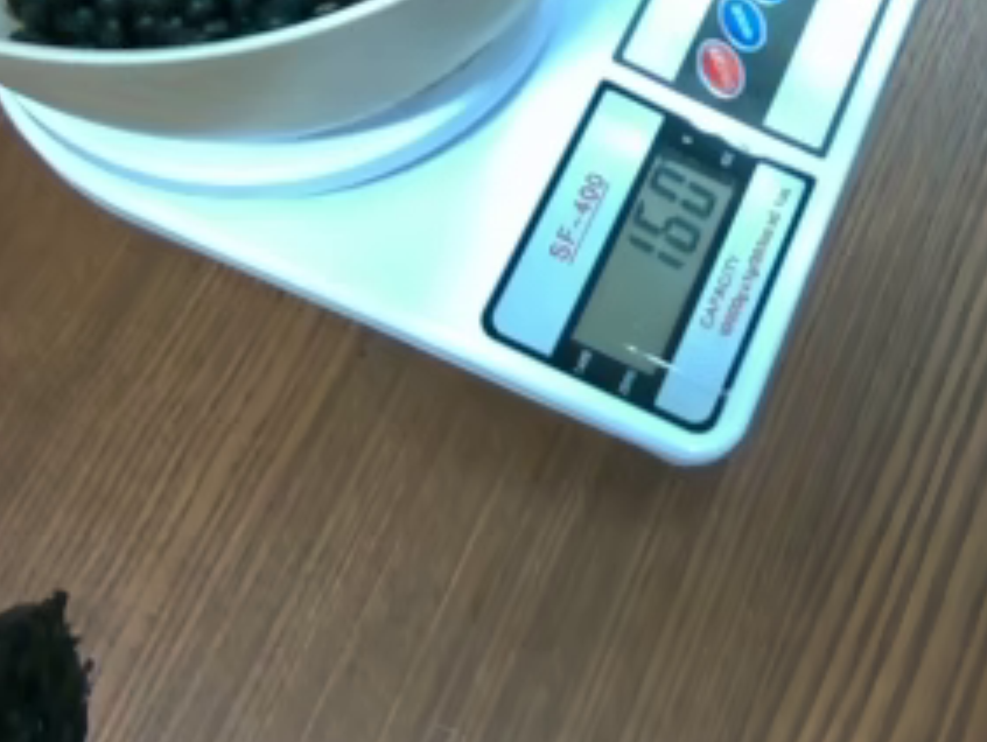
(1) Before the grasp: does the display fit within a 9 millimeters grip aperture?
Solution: no
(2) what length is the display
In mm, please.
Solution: 51
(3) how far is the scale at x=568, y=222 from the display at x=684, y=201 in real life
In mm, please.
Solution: 27
